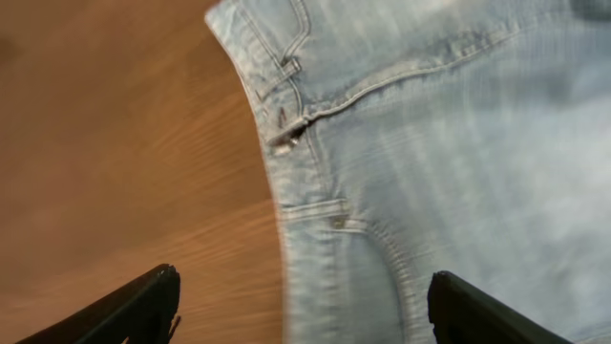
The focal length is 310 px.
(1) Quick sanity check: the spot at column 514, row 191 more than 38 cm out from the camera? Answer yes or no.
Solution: No.
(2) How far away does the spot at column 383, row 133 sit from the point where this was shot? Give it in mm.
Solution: 269 mm.
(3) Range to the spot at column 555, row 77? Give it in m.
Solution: 0.233 m.
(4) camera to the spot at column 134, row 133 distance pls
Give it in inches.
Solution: 14.5 in.
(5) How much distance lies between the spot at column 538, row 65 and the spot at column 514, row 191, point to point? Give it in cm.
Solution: 10.1 cm.
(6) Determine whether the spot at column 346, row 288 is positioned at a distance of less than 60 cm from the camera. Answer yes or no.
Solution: Yes.
